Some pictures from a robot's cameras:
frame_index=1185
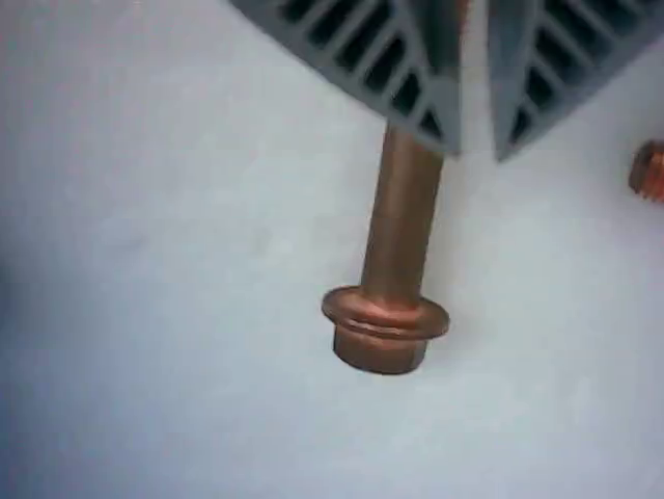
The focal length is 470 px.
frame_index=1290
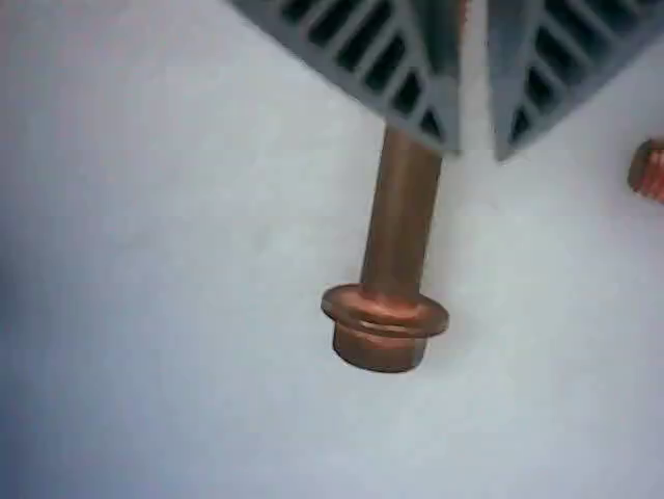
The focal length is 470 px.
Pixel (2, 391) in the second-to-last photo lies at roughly 6.8 inches from the camera.
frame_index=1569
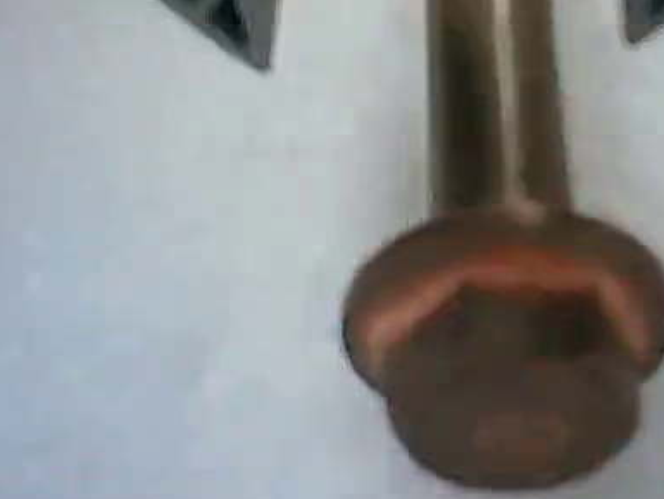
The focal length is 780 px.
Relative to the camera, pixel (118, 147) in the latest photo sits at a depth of 5.9 inches.
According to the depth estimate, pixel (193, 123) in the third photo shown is 5.7 inches from the camera.
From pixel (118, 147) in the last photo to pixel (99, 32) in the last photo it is 0.9 inches.
